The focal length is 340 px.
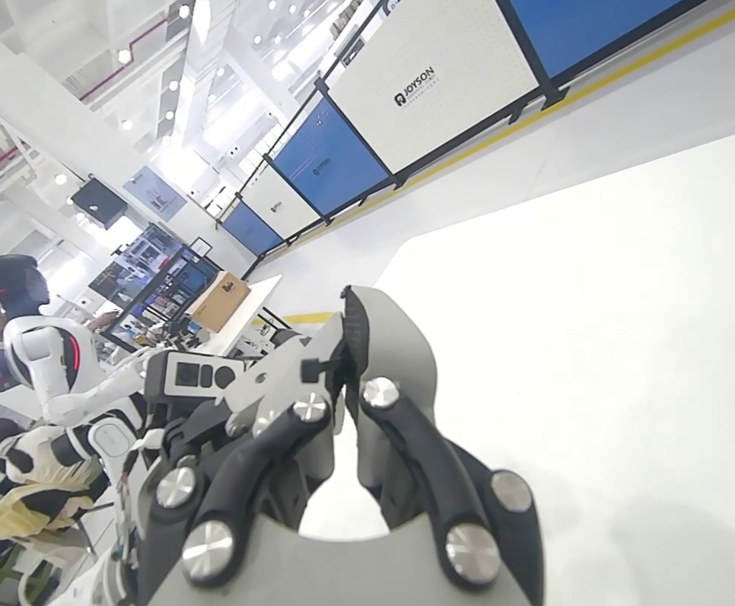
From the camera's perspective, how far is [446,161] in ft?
9.080

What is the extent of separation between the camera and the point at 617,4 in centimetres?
169.3

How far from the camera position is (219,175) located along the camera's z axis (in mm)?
5358

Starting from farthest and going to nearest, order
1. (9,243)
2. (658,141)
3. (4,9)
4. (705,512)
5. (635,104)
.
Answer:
(9,243) > (4,9) > (635,104) > (658,141) > (705,512)

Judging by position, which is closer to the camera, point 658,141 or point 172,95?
point 658,141

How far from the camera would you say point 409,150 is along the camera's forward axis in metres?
2.889

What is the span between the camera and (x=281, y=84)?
4.959 metres

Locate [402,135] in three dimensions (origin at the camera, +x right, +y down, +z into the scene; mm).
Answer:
(285, -1372, 2801)

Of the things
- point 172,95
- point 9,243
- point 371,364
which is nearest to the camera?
point 371,364

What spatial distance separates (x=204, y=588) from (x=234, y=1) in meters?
5.856

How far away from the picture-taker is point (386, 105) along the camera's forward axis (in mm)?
2655

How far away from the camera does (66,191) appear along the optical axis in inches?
163.47

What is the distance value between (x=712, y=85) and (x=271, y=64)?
520.8 cm

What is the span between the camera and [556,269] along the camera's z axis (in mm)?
381

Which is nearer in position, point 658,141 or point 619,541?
point 619,541

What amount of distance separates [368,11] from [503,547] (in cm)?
290.3

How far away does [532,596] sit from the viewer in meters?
0.059

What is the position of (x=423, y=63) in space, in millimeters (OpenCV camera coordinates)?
(376, -1606, 2299)

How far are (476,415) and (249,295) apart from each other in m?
1.721

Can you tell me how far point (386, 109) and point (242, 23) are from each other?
137.06 inches

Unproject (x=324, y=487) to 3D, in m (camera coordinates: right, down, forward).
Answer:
(-0.053, 0.227, 0.410)

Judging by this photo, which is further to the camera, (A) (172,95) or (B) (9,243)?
(A) (172,95)

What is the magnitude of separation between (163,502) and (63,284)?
18.919ft
